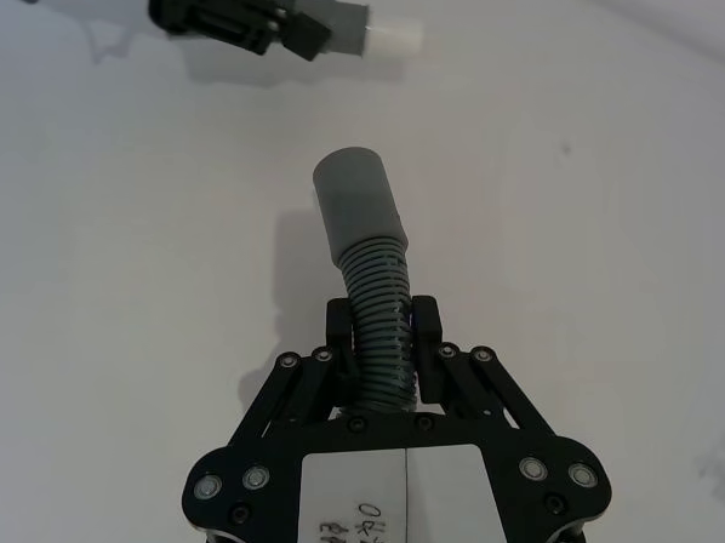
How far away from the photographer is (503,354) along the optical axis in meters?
0.206

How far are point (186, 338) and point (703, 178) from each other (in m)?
0.274

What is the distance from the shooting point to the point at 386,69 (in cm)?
27.6

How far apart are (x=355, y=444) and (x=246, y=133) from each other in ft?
0.622

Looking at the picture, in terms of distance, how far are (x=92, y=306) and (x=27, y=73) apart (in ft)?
0.506

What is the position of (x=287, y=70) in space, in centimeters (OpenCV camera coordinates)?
(-4.3, -11.6, 27.2)

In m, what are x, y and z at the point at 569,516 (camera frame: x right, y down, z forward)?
(0.042, 0.050, 0.097)

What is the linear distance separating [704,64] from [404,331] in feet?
0.915

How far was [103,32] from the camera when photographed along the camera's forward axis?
279 mm

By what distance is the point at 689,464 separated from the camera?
190 millimetres

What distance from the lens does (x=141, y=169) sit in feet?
0.790

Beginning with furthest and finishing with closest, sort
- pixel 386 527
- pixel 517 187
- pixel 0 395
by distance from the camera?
pixel 517 187, pixel 0 395, pixel 386 527

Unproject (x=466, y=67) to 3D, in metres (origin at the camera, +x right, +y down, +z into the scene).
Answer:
(0.062, -0.121, 0.280)

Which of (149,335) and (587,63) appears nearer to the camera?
(149,335)

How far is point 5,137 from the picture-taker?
246 millimetres

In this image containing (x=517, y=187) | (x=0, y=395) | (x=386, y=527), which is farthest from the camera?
(x=517, y=187)

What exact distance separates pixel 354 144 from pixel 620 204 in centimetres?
14.0

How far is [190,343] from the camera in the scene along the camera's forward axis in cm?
20.5

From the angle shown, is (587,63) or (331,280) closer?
(331,280)

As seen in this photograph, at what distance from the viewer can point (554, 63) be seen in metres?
0.285

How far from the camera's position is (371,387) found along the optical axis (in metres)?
0.156

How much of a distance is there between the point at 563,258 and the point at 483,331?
5.6 cm
